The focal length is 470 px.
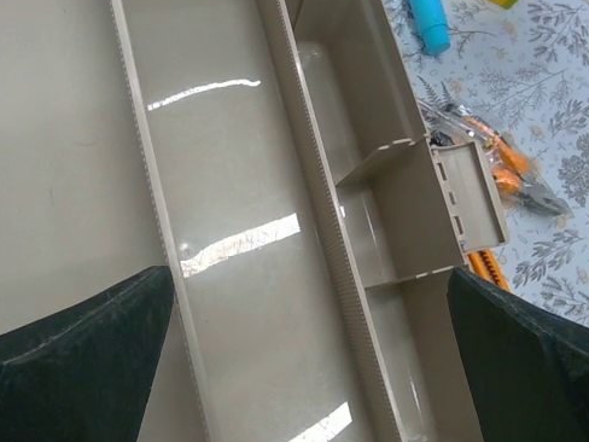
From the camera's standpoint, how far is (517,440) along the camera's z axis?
0.321ft

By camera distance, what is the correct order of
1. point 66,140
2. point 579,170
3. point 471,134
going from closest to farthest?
1. point 66,140
2. point 471,134
3. point 579,170

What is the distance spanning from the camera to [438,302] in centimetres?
37.9

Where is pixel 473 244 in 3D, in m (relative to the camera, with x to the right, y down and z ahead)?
(0.141, 0.018, 0.364)

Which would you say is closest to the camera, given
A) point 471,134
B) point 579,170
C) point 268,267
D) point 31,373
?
point 31,373

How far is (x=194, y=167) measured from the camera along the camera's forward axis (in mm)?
276

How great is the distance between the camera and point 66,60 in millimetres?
201

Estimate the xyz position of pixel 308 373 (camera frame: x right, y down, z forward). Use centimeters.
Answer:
(0.8, 8.6, 26.5)

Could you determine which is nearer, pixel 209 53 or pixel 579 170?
pixel 209 53

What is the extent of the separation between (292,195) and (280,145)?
0.032m

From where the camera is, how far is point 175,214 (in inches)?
10.52

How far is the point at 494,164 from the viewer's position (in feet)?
1.585

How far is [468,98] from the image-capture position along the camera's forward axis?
51.0 centimetres

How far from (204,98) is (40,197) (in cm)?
12.5

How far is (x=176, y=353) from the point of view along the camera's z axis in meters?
0.186

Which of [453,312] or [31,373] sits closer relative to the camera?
[31,373]

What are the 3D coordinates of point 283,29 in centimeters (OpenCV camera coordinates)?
(-0.7, -11.2, 27.7)

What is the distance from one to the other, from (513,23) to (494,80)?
0.285 ft

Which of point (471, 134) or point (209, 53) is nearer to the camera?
point (209, 53)

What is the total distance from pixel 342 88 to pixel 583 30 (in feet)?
1.146

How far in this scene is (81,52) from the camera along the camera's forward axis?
0.666ft

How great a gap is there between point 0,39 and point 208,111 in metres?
0.112

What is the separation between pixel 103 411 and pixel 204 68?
0.758ft
